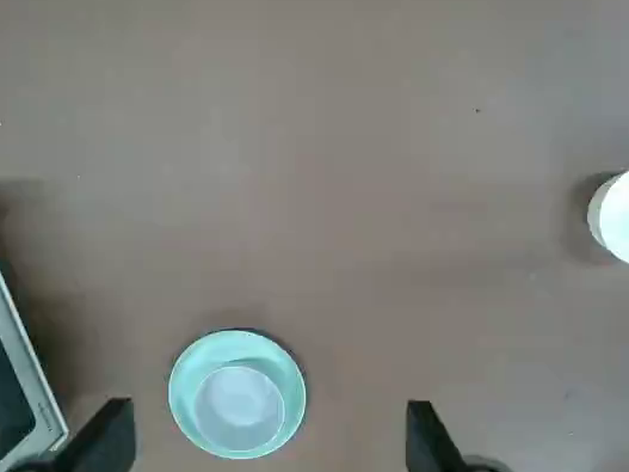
Input: Estimate the camera's range to the spot at x=91, y=190. No need to be exact.
Output: 23 in
Input: Find the distance between the spot at x=289, y=92 and the camera. No need to be exact.
Output: 23 in
Input: What depth does the camera see the spot at x=341, y=323 at? No need to be exact.
Output: 24 in
Input: Give me the depth of the spot at x=411, y=207. No need to be exact.
Output: 23 in
Input: How far is the spot at x=288, y=141 located from the spot at x=49, y=385? No need to be exact.
Output: 18 in
Input: I want to know how far the spot at x=49, y=385 is from the camera. No need to be exact.
Output: 24 in
Input: I'd like to know the distance between the spot at x=289, y=92 and the spot at x=91, y=190. No need to be exact.
Output: 11 in
Input: How far is the spot at x=411, y=207 from the spot at x=341, y=323? No need to be exact.
Output: 7 in
